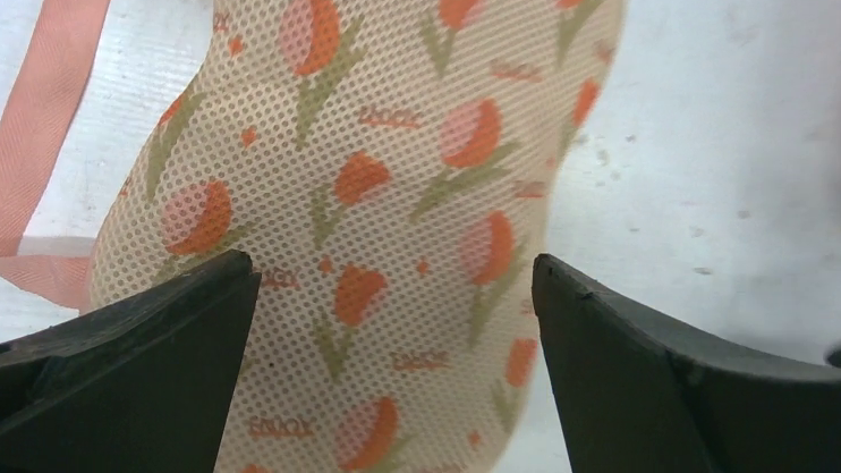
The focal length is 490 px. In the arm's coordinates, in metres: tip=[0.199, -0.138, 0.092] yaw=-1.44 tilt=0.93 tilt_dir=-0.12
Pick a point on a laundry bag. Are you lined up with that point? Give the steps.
Laundry bag: pixel (362, 138)
Spot straight below the gripper: (367, 253)
Offset right in the picture: about -0.003 m
Offset up in the picture: about 0.042 m
Picture right, in the arm's axes = (cos(yaw), sin(yaw)) = (cos(-1.44), sin(-1.44)) = (0.130, -0.991)
Picture up, in the arm's axes = (-sin(yaw), cos(yaw)) = (0.991, 0.130)
Move = offset right * picture right + offset up * picture up = -0.003 * (0.130, -0.991) + 0.042 * (0.991, 0.130) = (0.041, 0.008) m
Goal = tip + move = (0.199, -0.138) + (0.041, 0.008) = (0.240, -0.130) m
Length of the move = sqrt(0.041^2 + 0.008^2) = 0.042 m
Lined up (within 0.02 m)? 0.042 >= 0.02, so no
